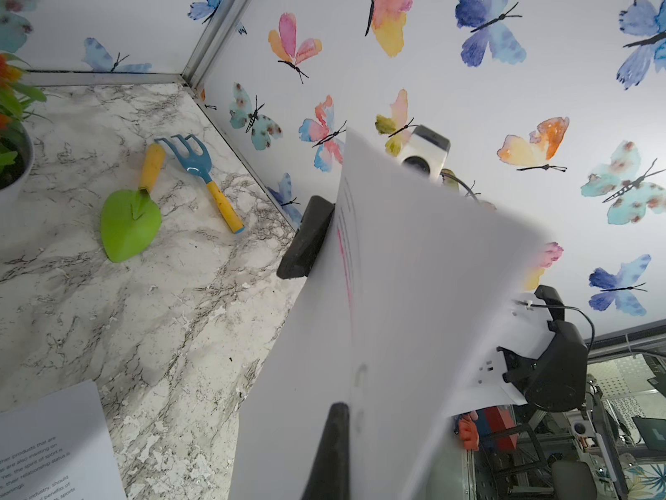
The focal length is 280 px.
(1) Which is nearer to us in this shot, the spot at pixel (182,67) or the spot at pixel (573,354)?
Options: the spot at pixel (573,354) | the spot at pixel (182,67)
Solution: the spot at pixel (573,354)
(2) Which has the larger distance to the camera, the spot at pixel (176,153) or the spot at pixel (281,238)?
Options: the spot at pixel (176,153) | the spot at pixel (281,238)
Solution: the spot at pixel (281,238)
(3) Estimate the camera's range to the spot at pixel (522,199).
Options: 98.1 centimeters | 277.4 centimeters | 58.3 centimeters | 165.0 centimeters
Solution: 58.3 centimeters
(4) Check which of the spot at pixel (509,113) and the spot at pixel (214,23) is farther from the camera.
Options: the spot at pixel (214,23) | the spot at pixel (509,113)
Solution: the spot at pixel (214,23)
